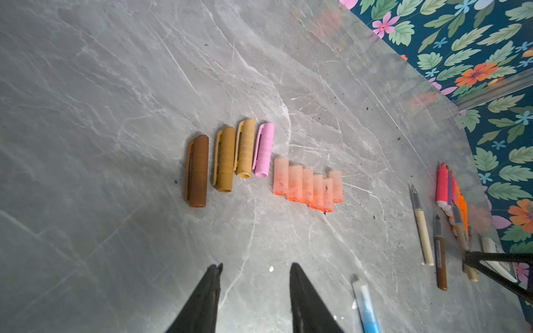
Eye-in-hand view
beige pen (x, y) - <422, 230>
